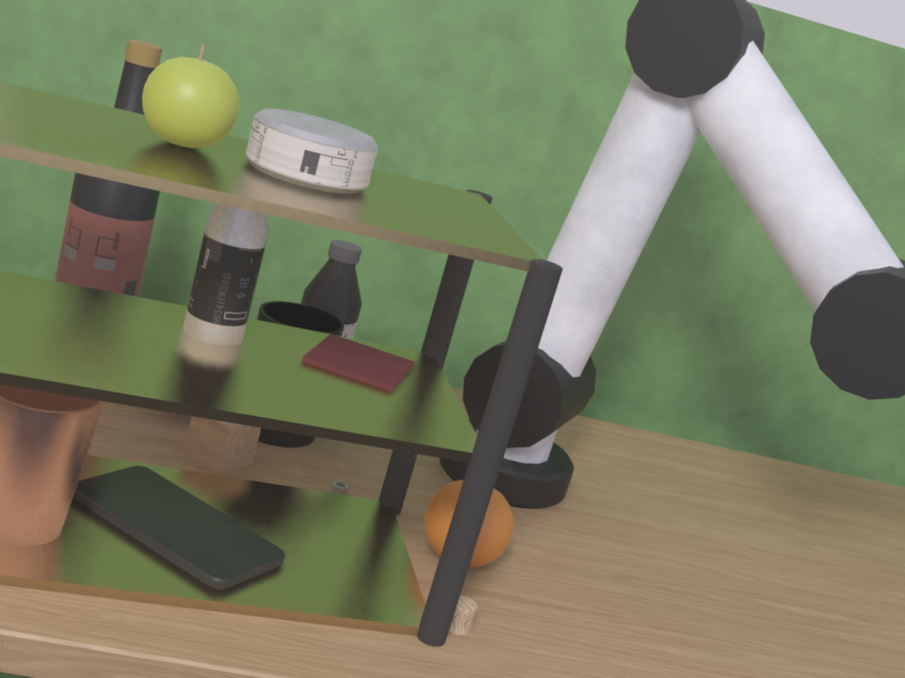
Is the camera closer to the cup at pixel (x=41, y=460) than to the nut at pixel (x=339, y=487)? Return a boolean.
true
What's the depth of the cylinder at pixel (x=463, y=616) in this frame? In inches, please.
It's about 33.5 in away.
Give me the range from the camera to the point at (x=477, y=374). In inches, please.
That's 42.5 in.
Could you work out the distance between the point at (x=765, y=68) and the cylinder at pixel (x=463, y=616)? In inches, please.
About 19.4 in apart.
